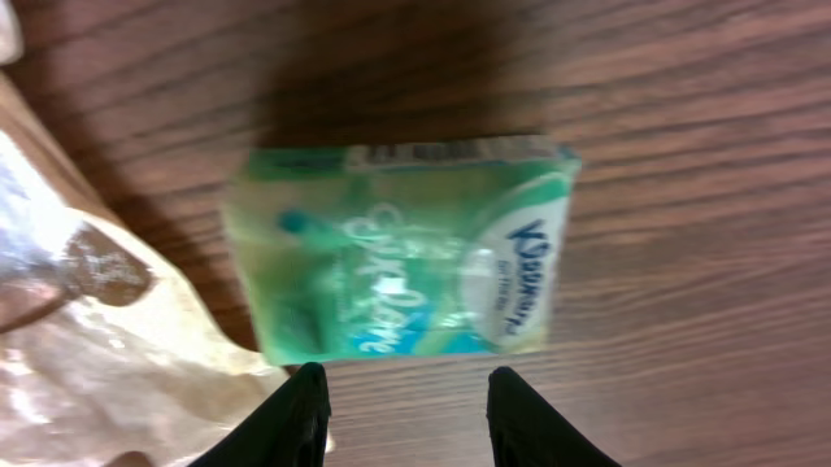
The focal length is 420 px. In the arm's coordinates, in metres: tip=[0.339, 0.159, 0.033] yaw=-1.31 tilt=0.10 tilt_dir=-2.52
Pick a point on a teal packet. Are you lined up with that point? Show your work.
Teal packet: at (396, 239)
Going straight down, the gripper lands at: (410, 357)
Offset right in the image ≈ -0.003 m
Offset up in the image ≈ 0.033 m
Image right, in the arm's axes = (cos(yaw), sin(yaw)) = (cos(-1.31), sin(-1.31)) = (0.258, -0.966)
Image up, in the arm's axes = (-sin(yaw), cos(yaw)) = (0.966, 0.258)
Move = offset right · image right + offset up · image up = -0.003 · (0.258, -0.966) + 0.033 · (0.966, 0.258) = (0.031, 0.011) m
New position = tip + move = (0.339, 0.159) + (0.031, 0.011) = (0.370, 0.170) m
Distance to move = √(0.031² + 0.011²) = 0.033 m
Lined up (within 0.02 m)? 0.033 ≥ 0.02, so no
